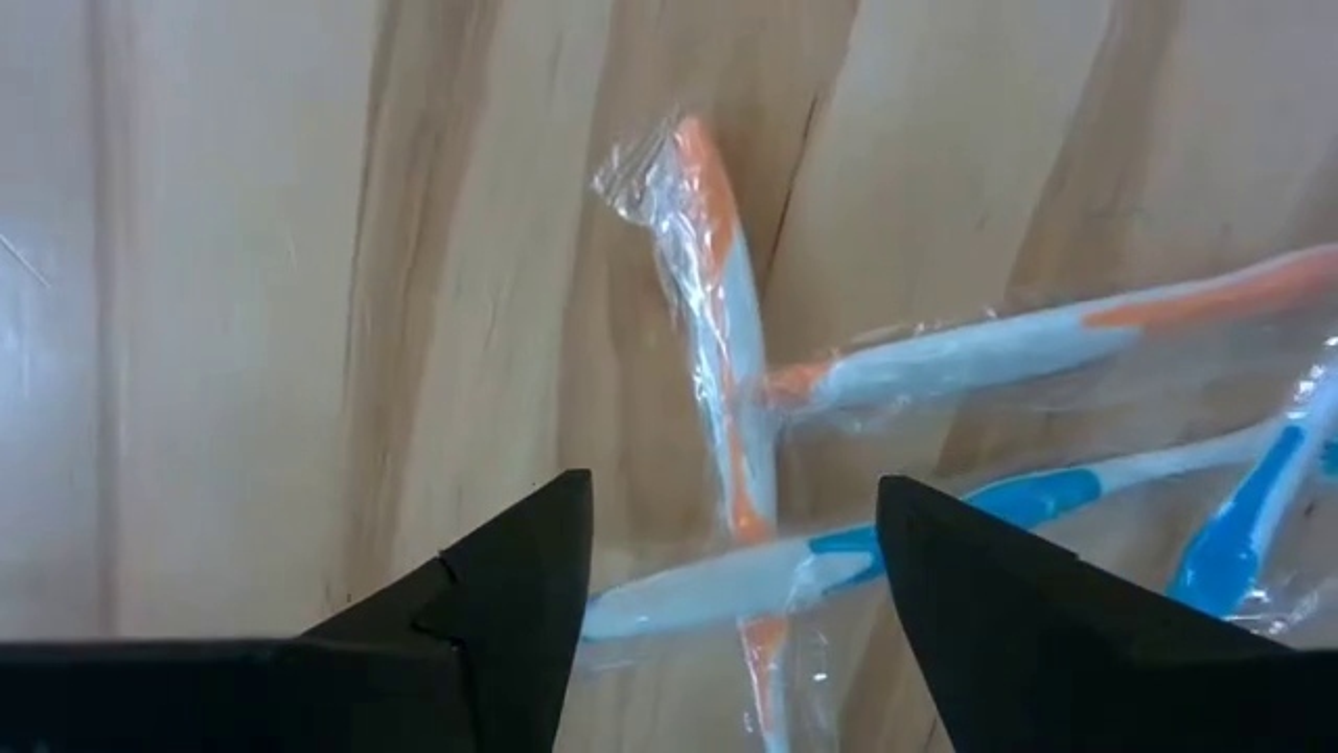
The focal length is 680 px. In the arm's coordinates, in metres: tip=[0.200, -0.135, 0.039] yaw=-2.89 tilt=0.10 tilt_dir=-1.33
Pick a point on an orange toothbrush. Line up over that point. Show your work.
Orange toothbrush: at (711, 314)
Going straight down, the gripper lands at: (723, 434)
Offset right in the image: about -0.003 m
Offset up in the image: about 0.025 m
Image right, in the arm's axes = (cos(yaw), sin(yaw)) = (cos(-2.89), sin(-2.89)) = (-0.969, -0.249)
Image up, in the arm's axes = (-sin(yaw), cos(yaw)) = (0.249, -0.969)
Move = offset right * image right + offset up * image up = -0.003 * (-0.969, -0.249) + 0.025 * (0.249, -0.969) = (0.009, -0.023) m
Target = tip + move = (0.200, -0.135) + (0.009, -0.023) = (0.209, -0.158) m
Length of the move = sqrt(0.009^2 + (-0.023)^2) = 0.025 m
Lined up to begin with (within 0.02 m)? 0.025 >= 0.02, so no
